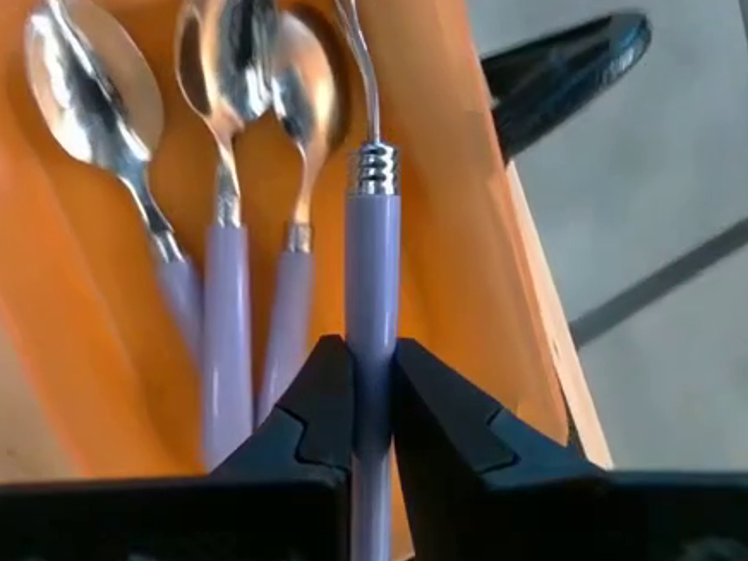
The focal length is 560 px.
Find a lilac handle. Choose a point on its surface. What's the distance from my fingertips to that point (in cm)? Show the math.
Where the fingertips would meet: pixel (384, 358), depth ≈ 10.9 cm
Lilac handle: pixel (225, 352), depth ≈ 18.1 cm
Forward = object depth − fingertip depth = 18.1 − 10.9 = 7.2 cm
Right of the fingertips ≈ -4.5 cm
Down from the fingertips ≈ 1.0 cm
Total distance = √(forward² + right² + down²) = √(7.2² + (-4.5)² + 1.0²) = 8.5 cm
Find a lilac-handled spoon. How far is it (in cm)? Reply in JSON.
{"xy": [309, 95], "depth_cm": 17.9}
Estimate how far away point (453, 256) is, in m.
0.190
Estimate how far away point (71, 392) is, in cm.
19.1
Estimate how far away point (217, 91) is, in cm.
16.8
